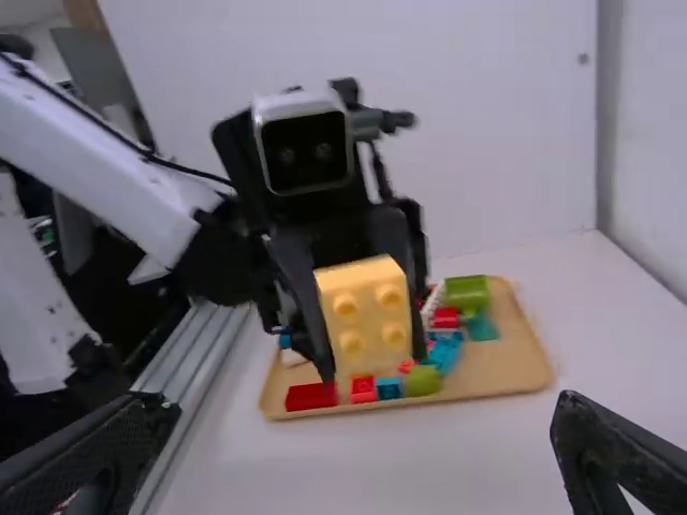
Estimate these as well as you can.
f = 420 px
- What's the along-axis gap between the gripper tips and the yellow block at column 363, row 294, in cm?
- 6.1 centimetres
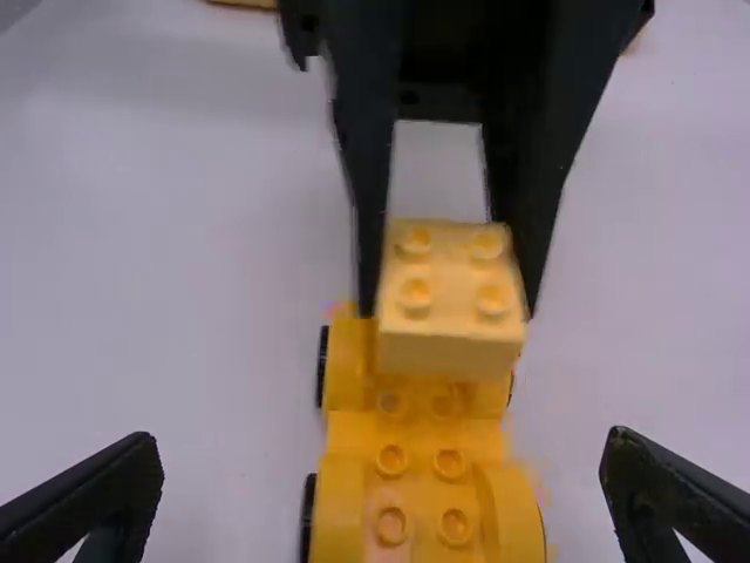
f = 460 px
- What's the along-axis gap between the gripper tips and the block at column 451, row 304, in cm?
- 2.4 centimetres
